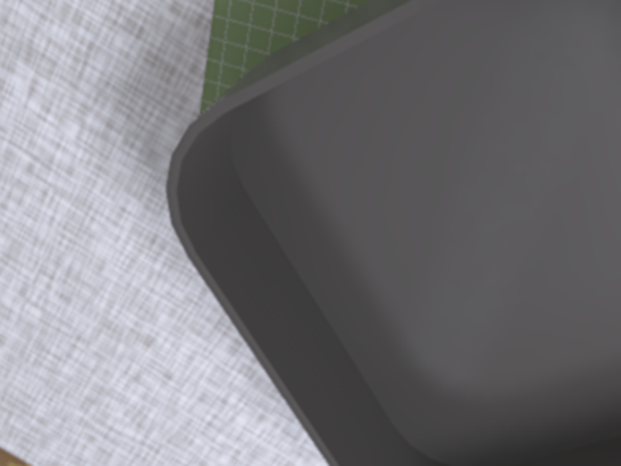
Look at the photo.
- Need depth of the spot at (558, 32) from the camera. Give it in cm.
- Approx. 35.5 centimeters
- Depth reading at the spot at (504, 404) (cm)?
- Approx. 44.9 centimeters
- From the camera's point of view, is the bin at (536, 248) more than 20 centimeters away? Answer yes or no.
- Yes
